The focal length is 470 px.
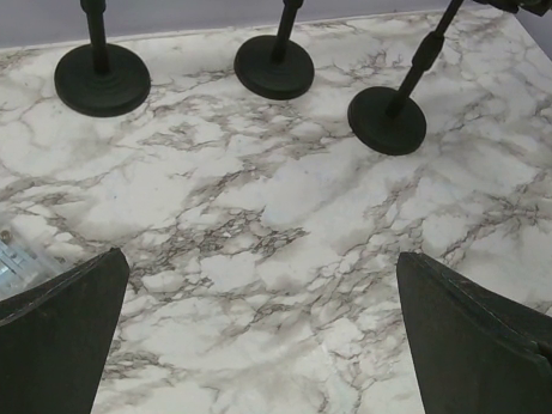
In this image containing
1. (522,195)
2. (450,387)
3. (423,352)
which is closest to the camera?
(450,387)

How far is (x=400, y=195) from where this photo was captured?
0.58 metres

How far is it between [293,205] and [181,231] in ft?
0.43

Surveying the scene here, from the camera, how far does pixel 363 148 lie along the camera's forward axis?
1.996 feet

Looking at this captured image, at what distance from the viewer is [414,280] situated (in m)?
0.13

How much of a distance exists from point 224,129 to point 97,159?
0.15 m

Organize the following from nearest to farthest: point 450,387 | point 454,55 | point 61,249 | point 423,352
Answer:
1. point 450,387
2. point 423,352
3. point 61,249
4. point 454,55

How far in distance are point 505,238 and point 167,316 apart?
0.42m

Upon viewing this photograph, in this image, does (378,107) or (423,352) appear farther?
(378,107)

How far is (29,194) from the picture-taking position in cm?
48.6

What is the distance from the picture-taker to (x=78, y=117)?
54.5 cm

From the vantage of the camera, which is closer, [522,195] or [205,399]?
[205,399]

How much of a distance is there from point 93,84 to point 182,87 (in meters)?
0.11

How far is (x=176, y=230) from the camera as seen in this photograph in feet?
1.64

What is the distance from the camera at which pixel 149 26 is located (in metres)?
0.63

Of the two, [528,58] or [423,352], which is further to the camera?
[528,58]

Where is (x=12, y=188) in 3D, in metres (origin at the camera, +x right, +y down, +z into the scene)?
(-0.272, -0.019, 0.486)

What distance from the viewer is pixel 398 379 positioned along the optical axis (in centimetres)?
46.7

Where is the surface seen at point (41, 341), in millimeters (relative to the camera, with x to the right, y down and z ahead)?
(-49, 28, 98)

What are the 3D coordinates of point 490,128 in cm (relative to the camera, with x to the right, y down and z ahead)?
(31.4, -11.5, 67.8)

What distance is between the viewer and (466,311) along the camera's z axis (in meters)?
0.10

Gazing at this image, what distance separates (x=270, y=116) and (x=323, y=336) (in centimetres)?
28.5

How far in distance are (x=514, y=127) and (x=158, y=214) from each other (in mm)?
532
